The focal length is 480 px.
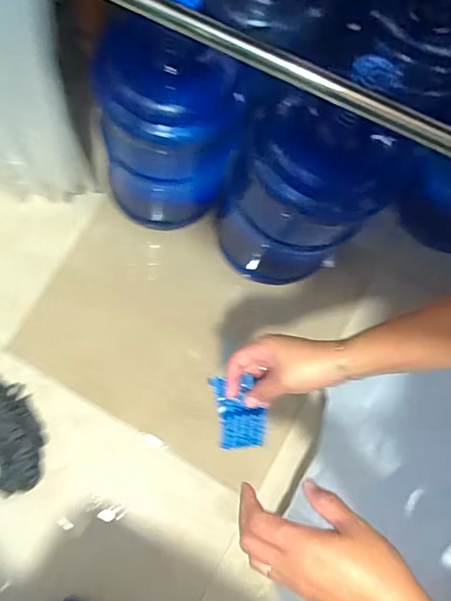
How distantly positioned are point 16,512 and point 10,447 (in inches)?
5.76

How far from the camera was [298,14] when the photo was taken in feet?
2.761

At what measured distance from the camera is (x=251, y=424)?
1.694 ft

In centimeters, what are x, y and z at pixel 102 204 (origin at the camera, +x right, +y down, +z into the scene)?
(-28.4, -21.1, 106.2)

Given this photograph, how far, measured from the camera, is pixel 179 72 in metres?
0.731

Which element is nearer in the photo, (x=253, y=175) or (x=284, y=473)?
(x=253, y=175)

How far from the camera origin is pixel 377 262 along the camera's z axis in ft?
3.706

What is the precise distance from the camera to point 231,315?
1073mm

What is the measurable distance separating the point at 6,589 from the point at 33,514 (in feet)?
0.470

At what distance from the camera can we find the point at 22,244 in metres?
1.001

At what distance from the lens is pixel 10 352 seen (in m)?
0.936

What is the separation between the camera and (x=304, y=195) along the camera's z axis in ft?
2.466

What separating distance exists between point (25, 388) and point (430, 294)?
0.877 m

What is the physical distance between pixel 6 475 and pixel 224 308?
1.848ft

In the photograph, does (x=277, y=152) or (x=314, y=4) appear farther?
(x=314, y=4)

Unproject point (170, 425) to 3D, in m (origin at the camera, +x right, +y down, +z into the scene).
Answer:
(-0.122, 0.262, 0.972)

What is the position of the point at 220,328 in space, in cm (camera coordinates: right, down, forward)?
(-2.2, 6.7, 106.3)

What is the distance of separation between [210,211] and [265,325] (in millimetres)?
273

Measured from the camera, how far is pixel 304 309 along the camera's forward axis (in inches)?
43.03

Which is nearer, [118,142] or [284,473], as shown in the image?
[118,142]

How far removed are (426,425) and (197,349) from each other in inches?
19.14
